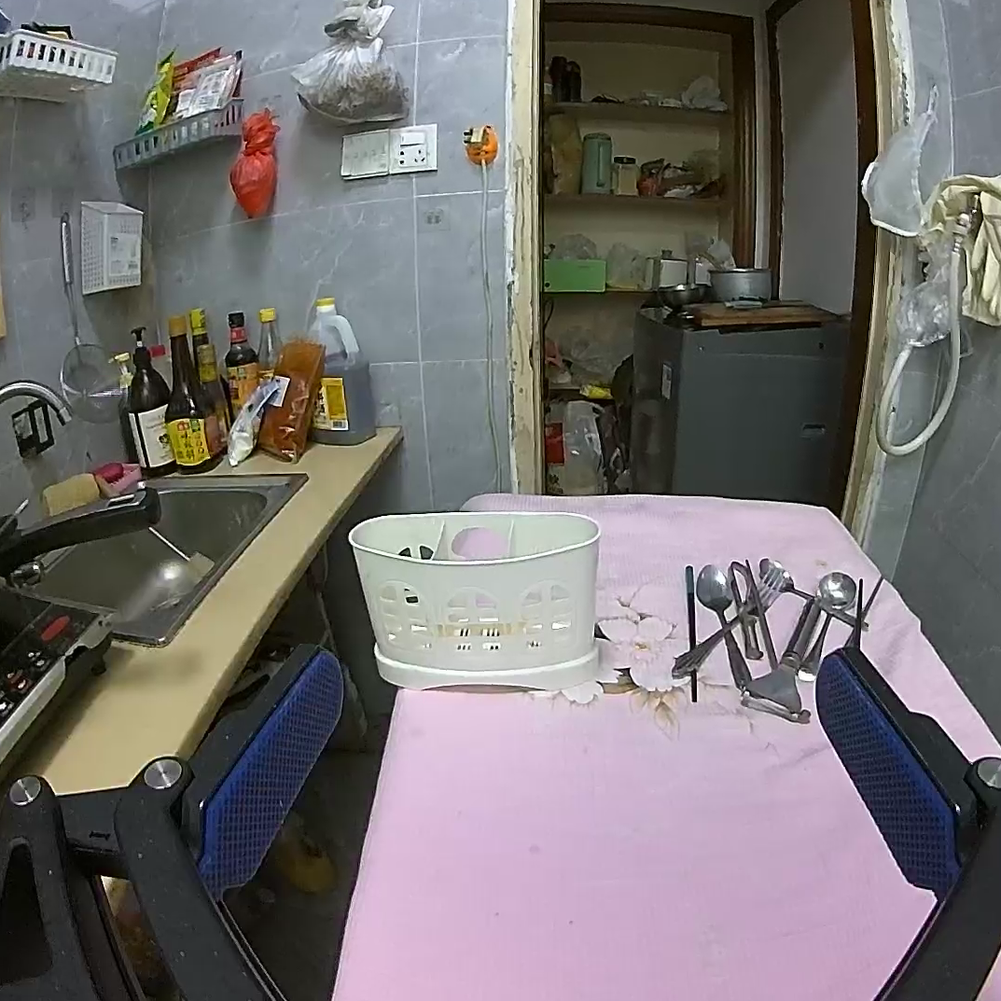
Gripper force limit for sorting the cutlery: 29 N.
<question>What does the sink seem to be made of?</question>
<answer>The sink seems to be made of stainless steel.</answer>
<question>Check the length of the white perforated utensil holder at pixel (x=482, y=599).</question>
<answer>18 centimeters</answer>
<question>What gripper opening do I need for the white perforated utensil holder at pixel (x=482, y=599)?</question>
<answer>12 centimeters</answer>
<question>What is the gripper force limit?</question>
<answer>29 N</answer>
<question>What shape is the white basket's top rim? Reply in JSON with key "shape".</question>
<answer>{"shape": "oval"}</answer>
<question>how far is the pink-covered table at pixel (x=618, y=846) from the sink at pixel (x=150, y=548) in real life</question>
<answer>81 centimeters</answer>
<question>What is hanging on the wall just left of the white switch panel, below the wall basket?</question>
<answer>A tied red plastic bag</answer>
